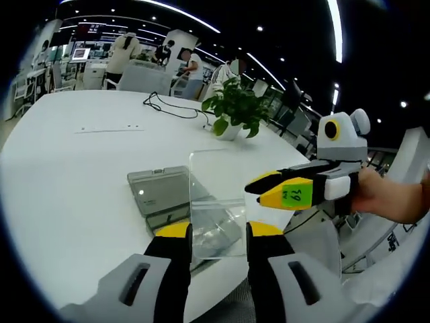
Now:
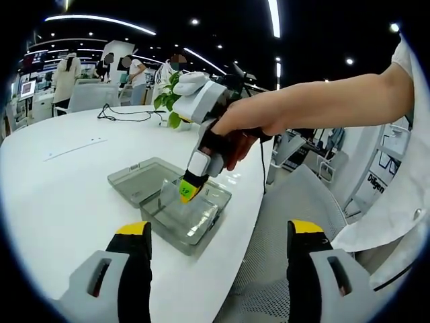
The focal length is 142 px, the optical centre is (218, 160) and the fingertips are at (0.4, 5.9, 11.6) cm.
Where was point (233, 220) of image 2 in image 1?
[237, 256]
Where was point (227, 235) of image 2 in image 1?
[224, 269]
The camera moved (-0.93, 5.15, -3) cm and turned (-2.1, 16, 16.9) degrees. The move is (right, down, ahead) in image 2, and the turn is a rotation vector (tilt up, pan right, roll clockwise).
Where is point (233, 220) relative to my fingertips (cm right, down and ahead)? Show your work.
In image 1: (237, 256)
Lens distortion: too large to triangulate
Estimated depth ~ 29.4 cm
Right of the camera ~ 3.4 cm
Down from the camera ~ 13.2 cm
From the fingertips = (right, down, depth) - fingertips = (3.4, 13.2, 29.4) - (0.4, 5.9, 11.6) = (3.0, 7.3, 17.8) cm
Would the fingertips close on that exact spot? no
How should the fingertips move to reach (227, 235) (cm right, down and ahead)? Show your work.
In image 1: (224, 269)
Lens distortion: too large to triangulate
Estimated depth ~ 25.0 cm
Right of the camera ~ 1.8 cm
Down from the camera ~ 14.7 cm
From the fingertips = (right, down, depth) - fingertips = (1.8, 14.7, 25.0) - (0.4, 5.9, 11.6) = (1.4, 8.8, 13.4) cm
Would the fingertips close on that exact spot? no
